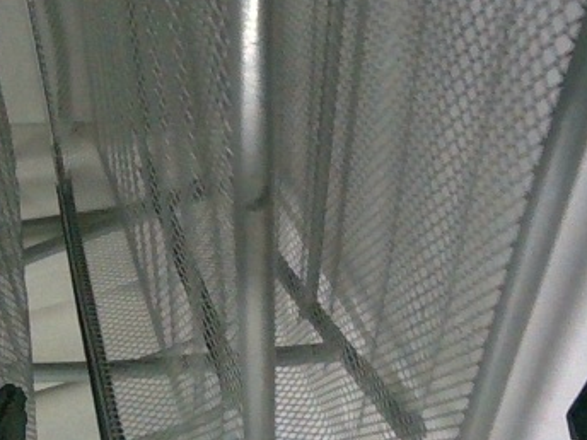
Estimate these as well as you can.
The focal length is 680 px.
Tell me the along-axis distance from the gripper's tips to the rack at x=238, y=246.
13 mm
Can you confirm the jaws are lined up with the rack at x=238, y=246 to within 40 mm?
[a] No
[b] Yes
b
